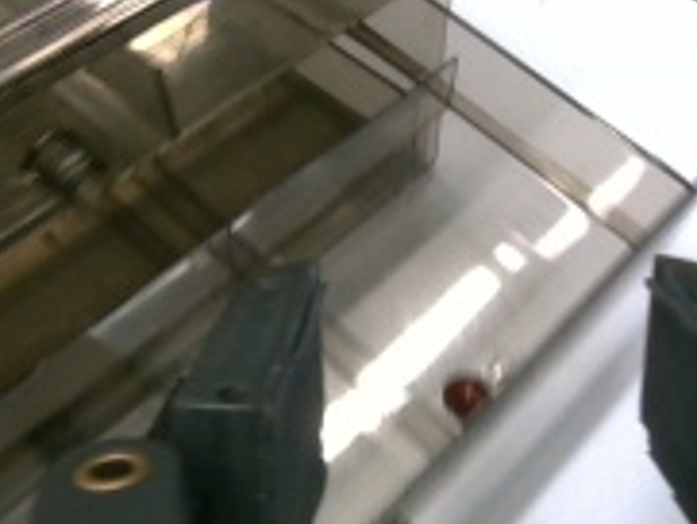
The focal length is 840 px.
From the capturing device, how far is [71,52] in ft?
0.439

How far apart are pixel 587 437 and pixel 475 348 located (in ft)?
0.119

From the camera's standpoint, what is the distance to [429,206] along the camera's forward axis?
24.6 cm

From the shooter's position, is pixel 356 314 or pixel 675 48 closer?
pixel 356 314

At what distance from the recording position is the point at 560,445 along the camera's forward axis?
0.665 ft

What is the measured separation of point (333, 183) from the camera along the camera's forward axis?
194 mm

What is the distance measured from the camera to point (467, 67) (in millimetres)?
201

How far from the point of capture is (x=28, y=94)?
0.132 meters

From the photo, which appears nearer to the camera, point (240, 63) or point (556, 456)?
point (240, 63)

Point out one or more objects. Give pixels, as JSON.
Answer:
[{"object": "small red bead", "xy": [467, 394]}]

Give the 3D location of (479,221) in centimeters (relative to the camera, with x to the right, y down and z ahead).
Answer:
(3.9, -1.2, 24.3)

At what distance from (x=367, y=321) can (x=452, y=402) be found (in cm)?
3.2

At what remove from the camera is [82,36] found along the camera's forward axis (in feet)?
0.441

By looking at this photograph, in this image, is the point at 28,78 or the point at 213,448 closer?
the point at 213,448

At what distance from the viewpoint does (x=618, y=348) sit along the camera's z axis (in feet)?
0.714

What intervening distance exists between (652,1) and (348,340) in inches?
7.06

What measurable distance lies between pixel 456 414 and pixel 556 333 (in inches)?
2.43

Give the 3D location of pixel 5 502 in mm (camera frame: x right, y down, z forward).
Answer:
(-78, 55, 195)
